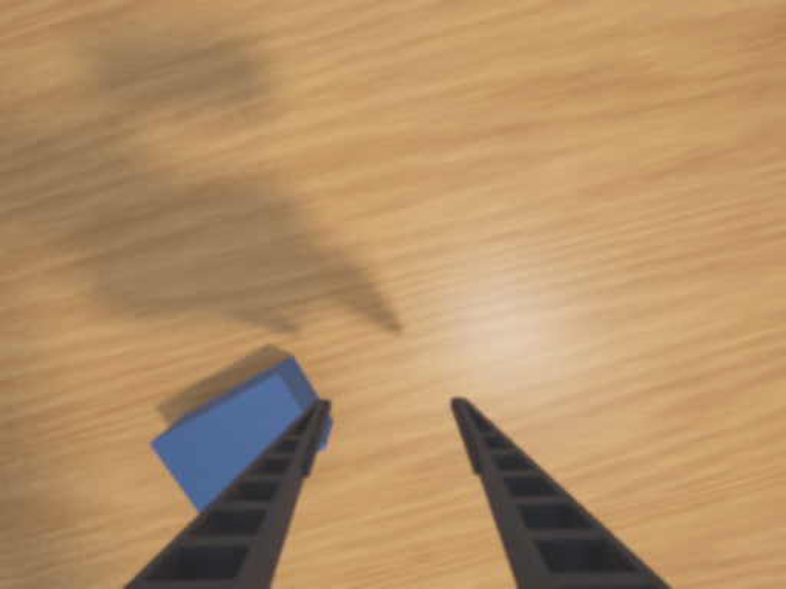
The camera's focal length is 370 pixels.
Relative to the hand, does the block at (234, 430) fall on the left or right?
left
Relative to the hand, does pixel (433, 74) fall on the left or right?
right
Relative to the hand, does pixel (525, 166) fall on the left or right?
right
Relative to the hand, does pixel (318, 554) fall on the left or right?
left
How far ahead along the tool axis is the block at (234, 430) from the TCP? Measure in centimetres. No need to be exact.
3 cm
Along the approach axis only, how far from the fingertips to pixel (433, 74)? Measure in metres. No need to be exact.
0.06 m
